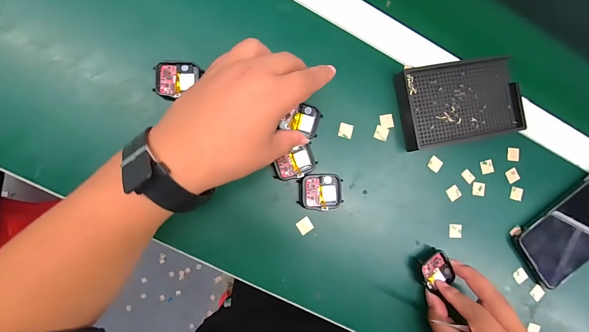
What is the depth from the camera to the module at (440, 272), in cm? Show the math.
Edges: (436, 250), (449, 284)
Real size parallel to the image plane ≈ 4.2 cm
Size in the image = √((449 - 436)² + (284 - 250)²) = 36 px
Focal length ≈ 290 px
Depth = focal length · real size / size in the image = 290 · 4.2 / 36 = 33.8 cm
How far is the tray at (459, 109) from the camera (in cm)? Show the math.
Edges: (398, 111), (519, 88)
Real size parallel to the image plane ≈ 14.2 cm
Size in the image = √((519 - 398)² + (111 - 88)²) = 123 px
Depth = focal length · real size / size in the image = 290 · 14.2 / 123 = 33.5 cm
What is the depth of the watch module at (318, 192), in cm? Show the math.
Edges: (299, 193), (341, 192)
Real size parallel to the image plane ≈ 4.6 cm
Size in the image = √((341 - 299)² + (193 - 192)²) = 42 px
Depth = focal length · real size / size in the image = 290 · 4.6 / 42 = 31.8 cm
